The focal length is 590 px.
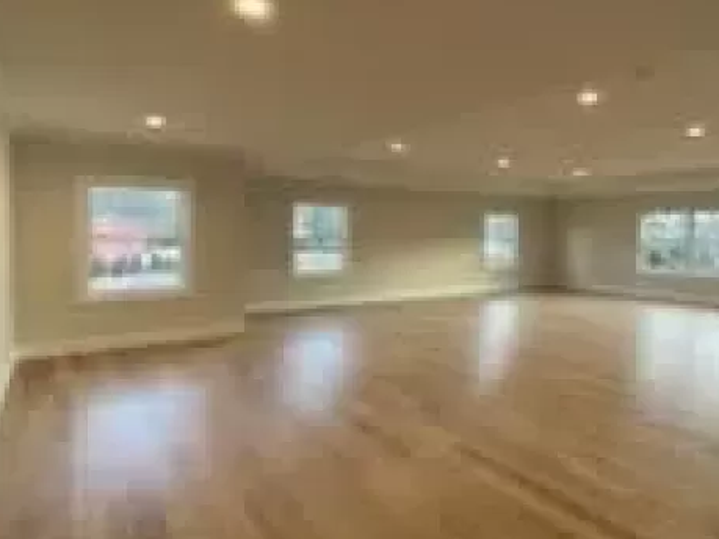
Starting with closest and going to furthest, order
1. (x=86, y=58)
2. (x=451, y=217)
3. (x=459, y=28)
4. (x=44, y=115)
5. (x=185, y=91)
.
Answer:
(x=459, y=28), (x=86, y=58), (x=185, y=91), (x=44, y=115), (x=451, y=217)

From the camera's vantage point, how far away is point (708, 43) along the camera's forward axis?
3064 millimetres

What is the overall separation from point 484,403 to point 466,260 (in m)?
7.93

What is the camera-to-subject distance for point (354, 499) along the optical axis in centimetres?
306

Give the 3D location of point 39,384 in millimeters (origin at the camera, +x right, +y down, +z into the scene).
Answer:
(-2777, 1006, 5708)

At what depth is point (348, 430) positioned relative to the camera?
4.12 meters

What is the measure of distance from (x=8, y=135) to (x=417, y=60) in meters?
4.62

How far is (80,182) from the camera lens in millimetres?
6965

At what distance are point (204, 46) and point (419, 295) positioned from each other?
8.54 m

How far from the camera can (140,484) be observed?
3.39 meters

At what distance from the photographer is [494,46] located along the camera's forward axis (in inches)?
132

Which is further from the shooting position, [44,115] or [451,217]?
[451,217]

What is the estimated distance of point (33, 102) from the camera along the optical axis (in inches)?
215

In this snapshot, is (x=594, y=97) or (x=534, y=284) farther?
(x=534, y=284)

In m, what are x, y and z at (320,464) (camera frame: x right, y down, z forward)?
(-0.21, 1.12, 3.53)

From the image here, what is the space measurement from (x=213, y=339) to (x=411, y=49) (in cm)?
512

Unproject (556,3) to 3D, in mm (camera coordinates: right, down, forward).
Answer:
(947, -1276, 2687)

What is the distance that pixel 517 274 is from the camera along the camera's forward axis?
43.4 feet

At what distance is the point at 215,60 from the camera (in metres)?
3.98

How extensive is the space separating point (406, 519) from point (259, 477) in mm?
959

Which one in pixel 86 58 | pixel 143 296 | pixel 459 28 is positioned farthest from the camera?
pixel 143 296

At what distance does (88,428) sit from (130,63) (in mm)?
2500
